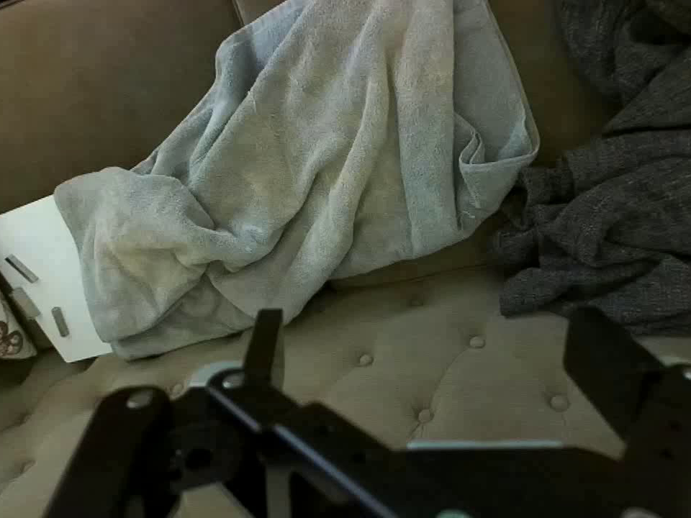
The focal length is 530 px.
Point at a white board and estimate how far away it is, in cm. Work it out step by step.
Location: (57, 267)
Opposite edges: (11, 210), (84, 359)
Apparent size = sqrt((84 - 11)^2 + (359 - 210)^2) = 166 px
Physical size: about 29.8 cm
Distance = focal length * physical size / apparent size = 530 * 29.8 / 166 = 95.1 cm
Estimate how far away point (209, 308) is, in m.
0.895
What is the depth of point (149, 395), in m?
0.109
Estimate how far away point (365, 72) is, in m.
0.680
